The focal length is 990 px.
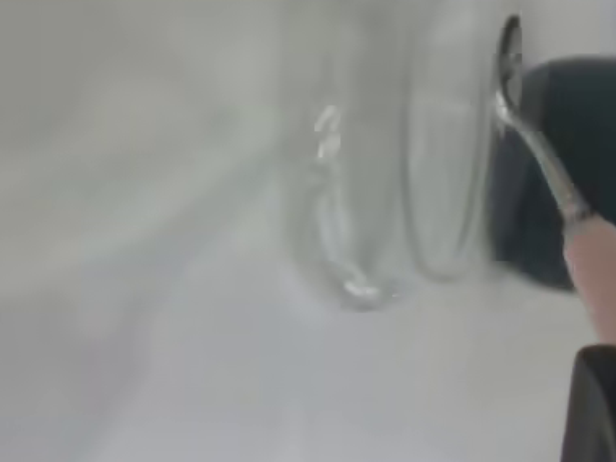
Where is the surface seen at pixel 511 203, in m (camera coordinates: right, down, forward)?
(0.077, -0.011, 0.378)

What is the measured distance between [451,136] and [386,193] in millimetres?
68

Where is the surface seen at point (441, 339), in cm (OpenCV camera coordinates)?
(4.6, 3.7, 34.2)

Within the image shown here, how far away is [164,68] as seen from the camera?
0.159m

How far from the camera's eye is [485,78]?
366 mm

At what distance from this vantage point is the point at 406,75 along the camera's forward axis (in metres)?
0.277

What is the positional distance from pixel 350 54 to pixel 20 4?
0.390ft

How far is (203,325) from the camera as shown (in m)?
0.181

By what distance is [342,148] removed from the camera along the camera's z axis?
236 mm

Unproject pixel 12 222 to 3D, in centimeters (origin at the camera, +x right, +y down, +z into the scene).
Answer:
(-3.8, -0.1, 12.9)

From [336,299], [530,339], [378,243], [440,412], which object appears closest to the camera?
[336,299]

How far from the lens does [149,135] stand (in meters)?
0.157

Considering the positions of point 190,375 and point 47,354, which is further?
point 190,375

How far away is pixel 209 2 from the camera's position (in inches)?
6.70

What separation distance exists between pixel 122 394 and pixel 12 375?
0.028 m

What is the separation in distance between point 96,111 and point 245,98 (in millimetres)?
48

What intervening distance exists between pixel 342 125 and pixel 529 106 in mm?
165

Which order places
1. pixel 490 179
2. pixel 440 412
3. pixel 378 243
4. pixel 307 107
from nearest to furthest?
pixel 307 107 < pixel 378 243 < pixel 440 412 < pixel 490 179

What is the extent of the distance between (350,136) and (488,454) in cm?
24.0

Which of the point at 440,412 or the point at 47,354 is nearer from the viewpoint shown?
the point at 47,354

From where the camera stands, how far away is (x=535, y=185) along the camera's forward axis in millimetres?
369

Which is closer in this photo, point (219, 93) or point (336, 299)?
point (219, 93)

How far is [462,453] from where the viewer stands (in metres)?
0.388
